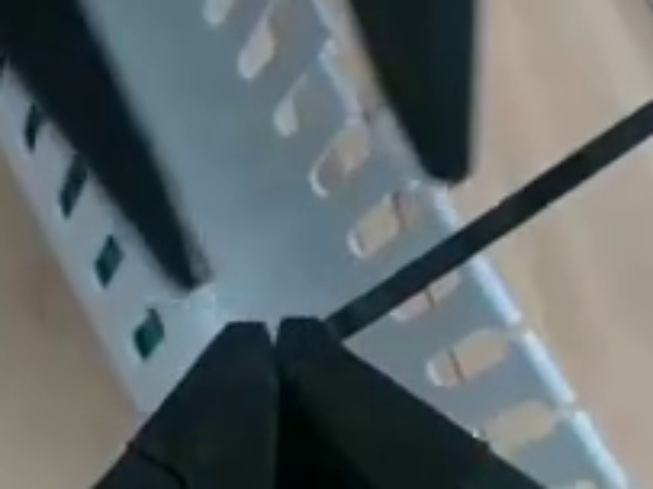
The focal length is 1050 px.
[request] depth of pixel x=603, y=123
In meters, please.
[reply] about 0.262 m
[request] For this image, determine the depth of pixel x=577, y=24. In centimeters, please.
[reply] about 27.3 cm
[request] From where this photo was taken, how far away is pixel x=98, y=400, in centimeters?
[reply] about 18.6 cm
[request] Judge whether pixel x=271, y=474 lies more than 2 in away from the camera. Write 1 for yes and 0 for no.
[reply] 1
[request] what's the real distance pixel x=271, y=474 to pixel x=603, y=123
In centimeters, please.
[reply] about 20.5 cm
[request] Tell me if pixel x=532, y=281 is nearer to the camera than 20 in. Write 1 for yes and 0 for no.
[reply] 1
